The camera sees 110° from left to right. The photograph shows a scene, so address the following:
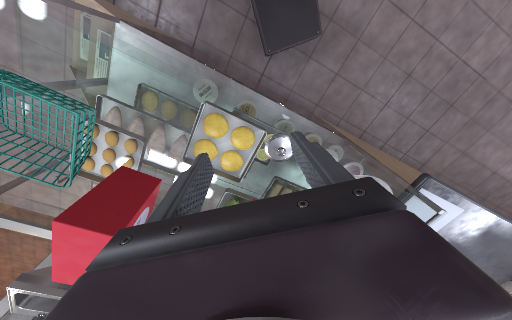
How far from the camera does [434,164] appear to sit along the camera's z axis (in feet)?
6.651

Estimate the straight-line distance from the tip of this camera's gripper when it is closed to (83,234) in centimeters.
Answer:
29.8

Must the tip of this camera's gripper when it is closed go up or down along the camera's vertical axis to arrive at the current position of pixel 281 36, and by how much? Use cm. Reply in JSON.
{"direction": "up", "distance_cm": 82.5}

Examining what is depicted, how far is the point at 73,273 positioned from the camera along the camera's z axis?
0.318m

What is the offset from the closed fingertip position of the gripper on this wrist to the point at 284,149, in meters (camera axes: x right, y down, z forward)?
(0.065, -0.015, 0.192)

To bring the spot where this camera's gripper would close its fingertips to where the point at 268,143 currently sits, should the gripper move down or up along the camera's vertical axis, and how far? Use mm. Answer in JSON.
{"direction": "up", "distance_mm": 29}

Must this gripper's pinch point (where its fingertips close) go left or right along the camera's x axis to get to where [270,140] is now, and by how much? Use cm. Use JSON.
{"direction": "right", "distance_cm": 3.7}

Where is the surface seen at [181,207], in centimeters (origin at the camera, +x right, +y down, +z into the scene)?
(-4.6, 2.9, 11.1)

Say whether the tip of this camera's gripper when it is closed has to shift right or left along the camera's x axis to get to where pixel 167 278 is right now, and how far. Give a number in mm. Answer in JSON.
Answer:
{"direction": "left", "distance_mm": 20}

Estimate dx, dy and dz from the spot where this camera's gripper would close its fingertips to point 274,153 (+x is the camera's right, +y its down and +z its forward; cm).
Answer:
(4.6, -0.8, 21.4)

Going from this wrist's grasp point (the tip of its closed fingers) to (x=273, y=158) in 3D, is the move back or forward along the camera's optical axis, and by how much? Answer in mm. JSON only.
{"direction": "forward", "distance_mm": 221}

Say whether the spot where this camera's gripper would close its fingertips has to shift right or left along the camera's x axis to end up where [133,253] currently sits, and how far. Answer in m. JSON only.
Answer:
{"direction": "left", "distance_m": 0.038}

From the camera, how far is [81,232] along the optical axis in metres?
0.274

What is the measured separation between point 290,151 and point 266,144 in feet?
0.183

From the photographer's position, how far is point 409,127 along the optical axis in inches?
71.40

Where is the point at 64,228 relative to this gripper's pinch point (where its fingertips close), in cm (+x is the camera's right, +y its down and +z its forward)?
(-27.9, 10.9, 8.4)

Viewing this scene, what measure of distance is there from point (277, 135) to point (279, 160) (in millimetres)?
60

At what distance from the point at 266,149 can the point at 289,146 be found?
0.165 feet

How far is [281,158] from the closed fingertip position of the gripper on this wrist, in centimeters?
23.0

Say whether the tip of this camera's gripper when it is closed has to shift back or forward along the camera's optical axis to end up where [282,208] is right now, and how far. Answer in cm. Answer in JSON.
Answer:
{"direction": "back", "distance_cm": 11.7}
